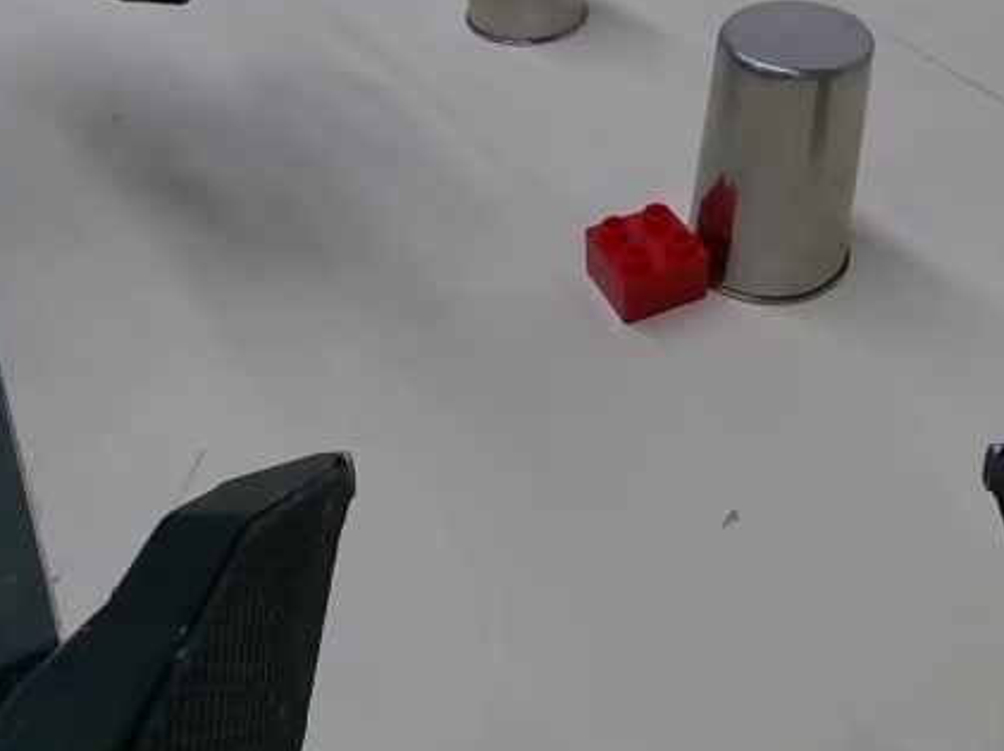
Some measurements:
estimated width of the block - 1.5 inches
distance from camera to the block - 11.7 inches
